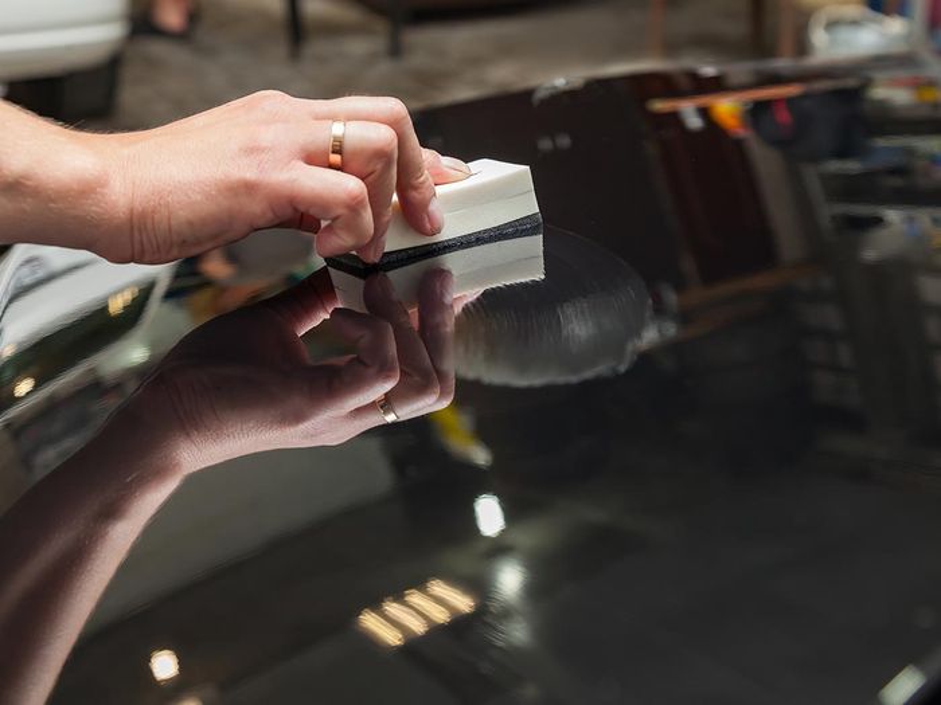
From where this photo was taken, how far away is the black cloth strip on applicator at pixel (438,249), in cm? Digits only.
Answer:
62.6
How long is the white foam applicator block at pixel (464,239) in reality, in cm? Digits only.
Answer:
8.2
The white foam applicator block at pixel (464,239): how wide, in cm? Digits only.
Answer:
4.1
